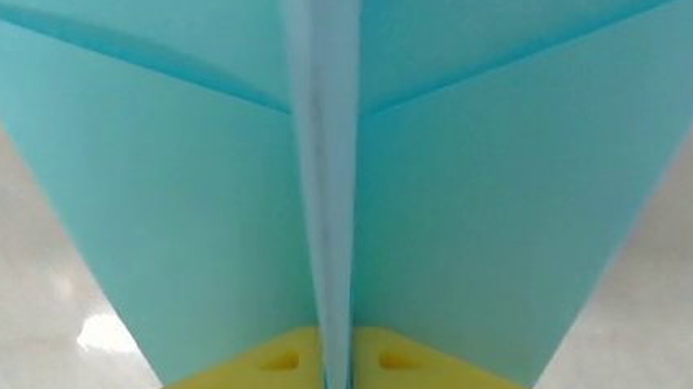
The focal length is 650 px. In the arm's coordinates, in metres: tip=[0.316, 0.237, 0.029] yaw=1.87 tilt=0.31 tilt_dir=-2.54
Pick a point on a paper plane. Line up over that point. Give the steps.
Paper plane: pixel (537, 51)
Going straight down, the gripper lands at: (351, 298)
Offset right in the image ≈ 0.025 m
Offset up in the image ≈ 0.045 m
Image right, in the arm's axes = (cos(yaw), sin(yaw)) = (cos(1.87), sin(1.87)) = (-0.295, 0.956)
Image up, in the arm's axes = (-sin(yaw), cos(yaw)) = (-0.956, -0.295)
Move = offset right * image right + offset up * image up = 0.025 * (-0.295, 0.956) + 0.045 * (-0.956, -0.295) = (-0.050, 0.011) m
Goal = tip + move = (0.316, 0.237) + (-0.050, 0.011) = (0.266, 0.248) m
Length of the move = sqrt((-0.050)^2 + 0.011^2) = 0.051 m
Lined up before the move (within 0.02 m)? 0.051 >= 0.02, so no
